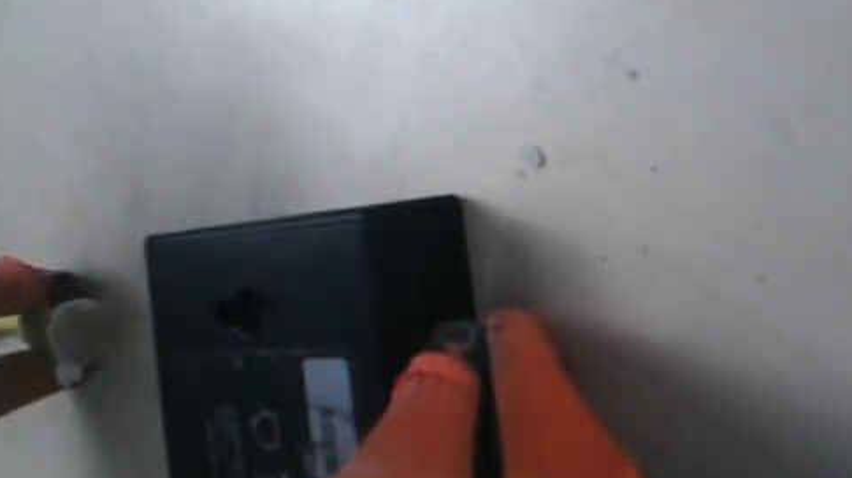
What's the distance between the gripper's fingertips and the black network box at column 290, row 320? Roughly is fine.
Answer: 29 millimetres
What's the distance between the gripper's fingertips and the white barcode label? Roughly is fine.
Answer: 22 millimetres
